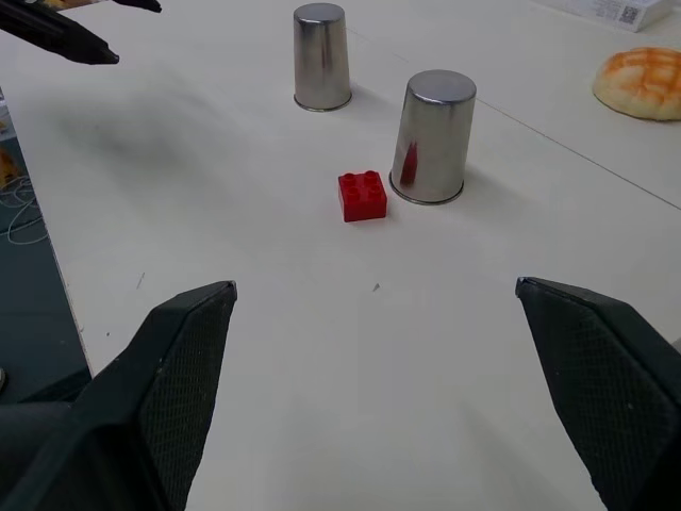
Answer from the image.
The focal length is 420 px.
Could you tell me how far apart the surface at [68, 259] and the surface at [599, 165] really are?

410 mm

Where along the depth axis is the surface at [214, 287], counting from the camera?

95 mm

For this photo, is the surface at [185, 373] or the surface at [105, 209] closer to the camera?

the surface at [185, 373]

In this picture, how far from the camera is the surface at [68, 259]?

287 mm

